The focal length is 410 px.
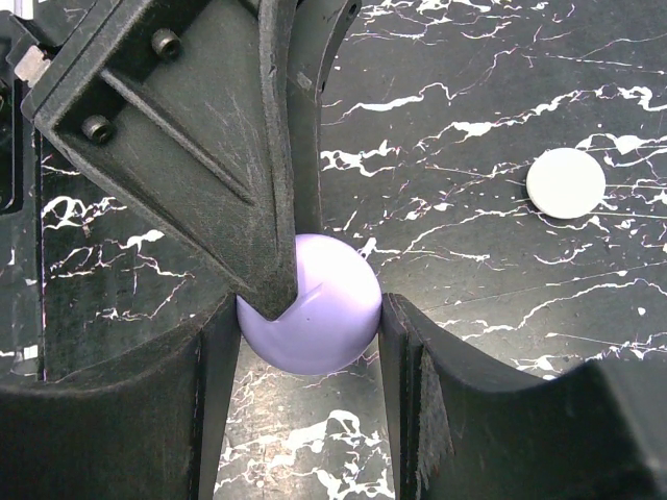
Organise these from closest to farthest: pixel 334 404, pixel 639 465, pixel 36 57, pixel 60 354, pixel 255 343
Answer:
pixel 639 465 → pixel 36 57 → pixel 255 343 → pixel 334 404 → pixel 60 354

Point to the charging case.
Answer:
[323, 302]

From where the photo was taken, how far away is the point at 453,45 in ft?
1.08

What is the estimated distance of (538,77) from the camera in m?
0.31

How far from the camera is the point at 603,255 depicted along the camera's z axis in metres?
0.28

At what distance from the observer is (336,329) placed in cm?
13.1

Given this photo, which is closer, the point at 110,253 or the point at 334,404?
the point at 334,404

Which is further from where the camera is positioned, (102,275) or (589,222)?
(102,275)

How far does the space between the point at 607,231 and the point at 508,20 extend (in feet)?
0.61

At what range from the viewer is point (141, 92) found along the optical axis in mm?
109

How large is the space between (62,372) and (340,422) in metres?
0.20

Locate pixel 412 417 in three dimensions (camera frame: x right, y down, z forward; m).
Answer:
(0.019, 0.040, 0.100)

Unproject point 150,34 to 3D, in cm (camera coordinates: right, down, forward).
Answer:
(-4.7, -5.6, 10.3)

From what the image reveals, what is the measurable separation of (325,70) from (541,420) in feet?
0.47

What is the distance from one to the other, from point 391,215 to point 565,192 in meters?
0.12

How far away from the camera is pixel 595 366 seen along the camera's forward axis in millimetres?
39

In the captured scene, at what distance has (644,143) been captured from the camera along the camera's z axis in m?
0.29

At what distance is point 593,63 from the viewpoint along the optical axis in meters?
0.31
